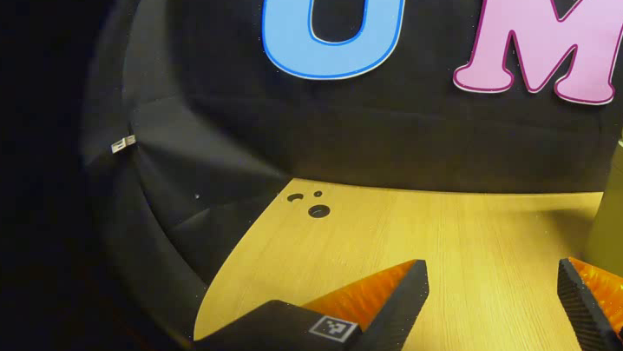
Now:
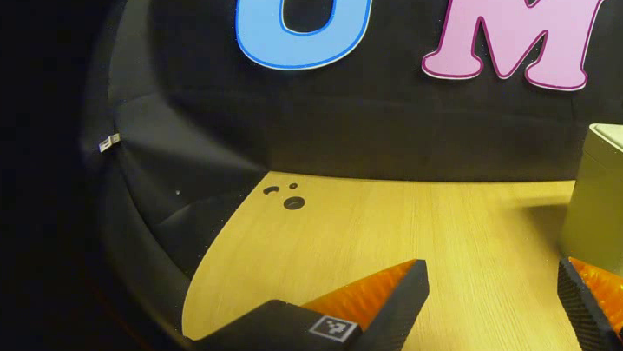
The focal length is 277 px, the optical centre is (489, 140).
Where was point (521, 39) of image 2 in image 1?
[552, 53]
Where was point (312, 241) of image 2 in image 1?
[338, 249]
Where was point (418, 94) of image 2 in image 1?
[448, 106]
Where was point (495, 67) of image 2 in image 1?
[525, 81]
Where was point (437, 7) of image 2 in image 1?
[469, 19]
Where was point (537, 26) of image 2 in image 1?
[567, 40]
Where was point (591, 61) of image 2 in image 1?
[618, 75]
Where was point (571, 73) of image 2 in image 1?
[599, 87]
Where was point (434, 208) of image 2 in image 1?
[460, 218]
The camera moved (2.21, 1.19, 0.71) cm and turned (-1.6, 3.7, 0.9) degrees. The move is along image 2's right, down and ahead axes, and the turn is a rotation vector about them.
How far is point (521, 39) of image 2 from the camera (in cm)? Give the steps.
Same point in image 1: (552, 53)
Lens distortion: too large to triangulate
Estimated depth ≈ 48.5 cm
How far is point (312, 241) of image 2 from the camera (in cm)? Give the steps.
Same point in image 1: (338, 249)
Lens distortion: too large to triangulate
Estimated depth ≈ 43.0 cm
